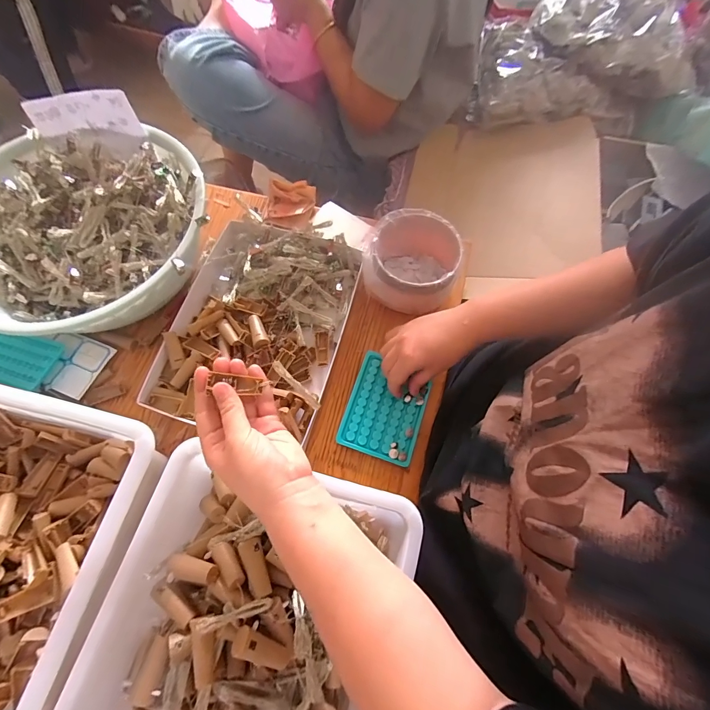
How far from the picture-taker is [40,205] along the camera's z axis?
476 mm

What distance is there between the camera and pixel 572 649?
8.04 inches

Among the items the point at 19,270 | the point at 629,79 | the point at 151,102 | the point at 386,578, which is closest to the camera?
the point at 386,578

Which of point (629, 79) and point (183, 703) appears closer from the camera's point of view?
point (183, 703)

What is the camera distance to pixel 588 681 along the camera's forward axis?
0.631 ft

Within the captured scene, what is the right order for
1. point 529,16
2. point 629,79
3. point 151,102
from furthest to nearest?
point 151,102, point 529,16, point 629,79

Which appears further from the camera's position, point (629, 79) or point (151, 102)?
point (151, 102)

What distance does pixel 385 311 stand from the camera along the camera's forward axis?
0.516 meters

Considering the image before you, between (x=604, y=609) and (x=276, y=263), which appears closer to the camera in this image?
(x=604, y=609)

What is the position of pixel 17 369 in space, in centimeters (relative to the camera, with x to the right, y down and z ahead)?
(-44.2, 1.9, 47.1)

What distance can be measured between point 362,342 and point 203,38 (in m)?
0.657

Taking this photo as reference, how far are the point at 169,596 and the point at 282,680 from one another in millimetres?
133

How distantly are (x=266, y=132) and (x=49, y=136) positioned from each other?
1.169ft

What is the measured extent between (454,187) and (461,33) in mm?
245

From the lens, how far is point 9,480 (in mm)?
372

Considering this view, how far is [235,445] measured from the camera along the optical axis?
0.288m

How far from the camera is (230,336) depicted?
18.79 inches

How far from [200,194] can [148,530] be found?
39.2 centimetres

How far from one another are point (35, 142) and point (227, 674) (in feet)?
2.270

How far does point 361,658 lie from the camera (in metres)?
0.245

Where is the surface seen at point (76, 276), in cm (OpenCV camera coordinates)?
(-34.5, -9.7, 44.6)

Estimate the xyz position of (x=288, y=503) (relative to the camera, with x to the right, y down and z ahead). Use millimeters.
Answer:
(-51, 116, 280)

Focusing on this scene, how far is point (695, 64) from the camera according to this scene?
2.203 ft
